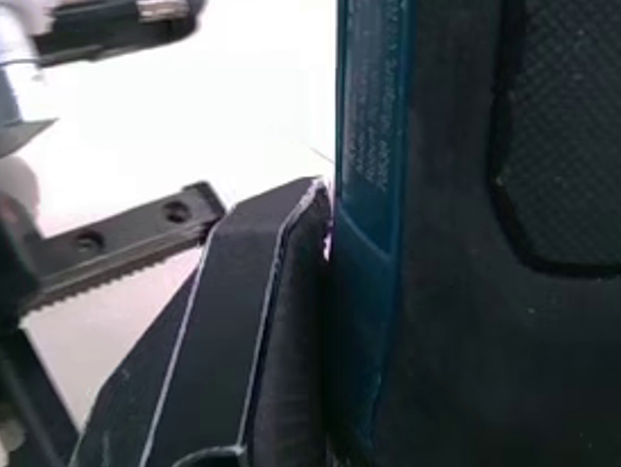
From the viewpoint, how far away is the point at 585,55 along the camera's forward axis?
0.059 metres

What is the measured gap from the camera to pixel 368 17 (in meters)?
0.068

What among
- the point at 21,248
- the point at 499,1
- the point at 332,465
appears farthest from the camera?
the point at 21,248

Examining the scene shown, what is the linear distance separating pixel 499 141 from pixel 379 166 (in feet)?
0.036

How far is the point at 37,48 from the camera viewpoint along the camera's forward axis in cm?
14.0

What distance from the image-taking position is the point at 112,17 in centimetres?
14.7

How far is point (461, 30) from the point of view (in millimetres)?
61

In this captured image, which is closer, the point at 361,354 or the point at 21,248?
the point at 361,354

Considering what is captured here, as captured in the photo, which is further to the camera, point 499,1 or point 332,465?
point 332,465

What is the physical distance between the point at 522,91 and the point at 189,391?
3.2 centimetres

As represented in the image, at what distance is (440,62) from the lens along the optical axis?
63 mm

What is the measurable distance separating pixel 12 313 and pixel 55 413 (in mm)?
19

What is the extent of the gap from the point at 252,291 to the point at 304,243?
0.012 meters

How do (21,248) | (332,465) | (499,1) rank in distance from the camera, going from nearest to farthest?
(499,1) → (332,465) → (21,248)

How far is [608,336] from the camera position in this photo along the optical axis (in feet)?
0.226

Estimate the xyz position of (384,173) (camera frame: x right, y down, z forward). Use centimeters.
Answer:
(0.6, -0.5, 7.0)

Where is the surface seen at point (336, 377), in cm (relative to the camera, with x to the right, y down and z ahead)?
(0.3, 1.3, 8.3)

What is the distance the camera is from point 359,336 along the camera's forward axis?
78mm

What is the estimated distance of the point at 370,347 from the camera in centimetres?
7.7

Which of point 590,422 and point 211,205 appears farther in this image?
point 211,205

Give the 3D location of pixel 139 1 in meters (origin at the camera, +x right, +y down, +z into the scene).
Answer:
(-0.028, -0.039, 0.150)
